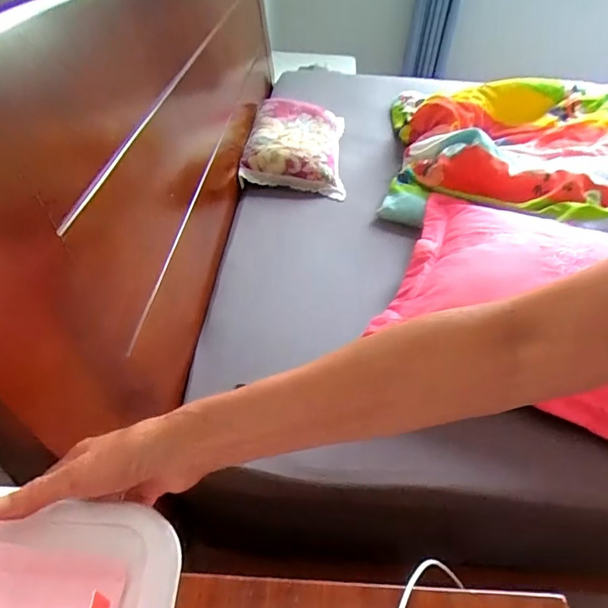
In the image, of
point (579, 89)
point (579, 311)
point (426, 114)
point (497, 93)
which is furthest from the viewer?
point (579, 89)

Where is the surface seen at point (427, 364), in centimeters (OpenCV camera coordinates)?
(7.3, 3.5, 26.4)

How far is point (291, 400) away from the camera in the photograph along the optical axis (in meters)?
0.280

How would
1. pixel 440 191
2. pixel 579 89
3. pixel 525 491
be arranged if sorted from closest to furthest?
pixel 525 491 → pixel 440 191 → pixel 579 89

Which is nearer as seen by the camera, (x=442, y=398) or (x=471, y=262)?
(x=442, y=398)

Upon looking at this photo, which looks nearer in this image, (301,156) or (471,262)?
(471,262)

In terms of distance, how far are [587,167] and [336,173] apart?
676 millimetres

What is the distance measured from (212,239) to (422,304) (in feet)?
1.258

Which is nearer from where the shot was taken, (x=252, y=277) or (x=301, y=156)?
(x=252, y=277)

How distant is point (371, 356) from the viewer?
273 millimetres

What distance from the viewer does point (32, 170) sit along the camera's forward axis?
1247mm

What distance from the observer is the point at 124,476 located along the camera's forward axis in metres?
0.274

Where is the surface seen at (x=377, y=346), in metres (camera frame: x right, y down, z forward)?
(0.045, 0.026, 0.274)

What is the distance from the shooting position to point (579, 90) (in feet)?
4.675

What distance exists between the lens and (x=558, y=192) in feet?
3.014

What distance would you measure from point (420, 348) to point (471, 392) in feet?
0.129

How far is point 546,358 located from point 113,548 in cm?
27.5

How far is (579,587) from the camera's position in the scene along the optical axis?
24.71 inches

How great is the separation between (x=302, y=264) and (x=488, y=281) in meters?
0.330

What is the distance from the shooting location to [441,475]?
52.8 centimetres

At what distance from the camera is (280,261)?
2.684ft

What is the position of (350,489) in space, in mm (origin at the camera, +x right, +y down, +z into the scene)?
(54, 215, 523)

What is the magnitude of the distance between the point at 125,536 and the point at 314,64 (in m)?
1.724
